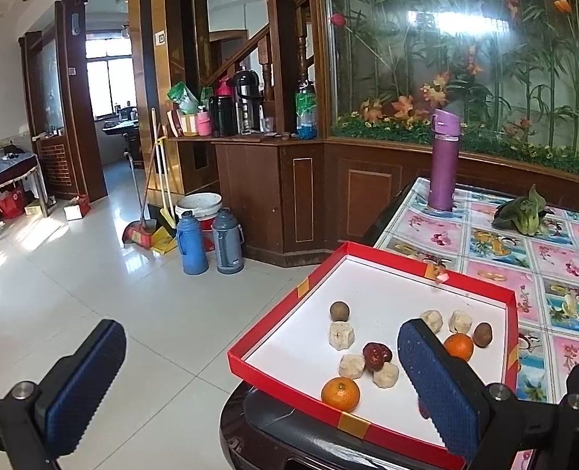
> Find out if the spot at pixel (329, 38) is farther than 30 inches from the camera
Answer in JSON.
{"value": true}
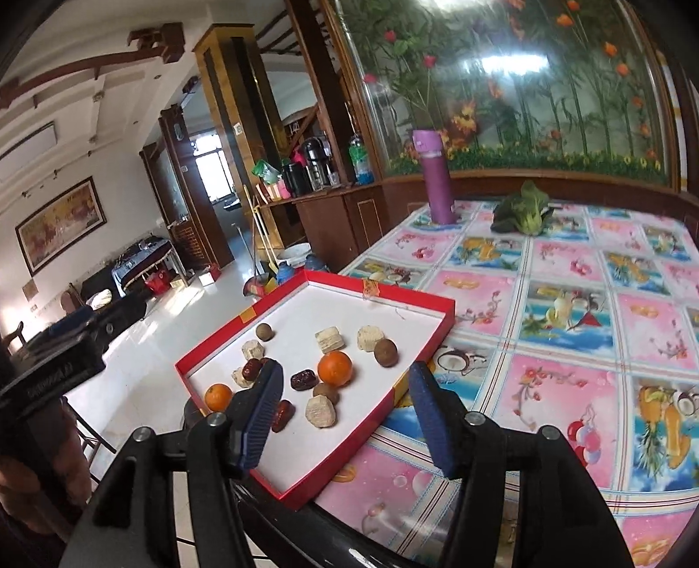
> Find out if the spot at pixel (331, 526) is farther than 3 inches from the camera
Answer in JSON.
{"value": true}
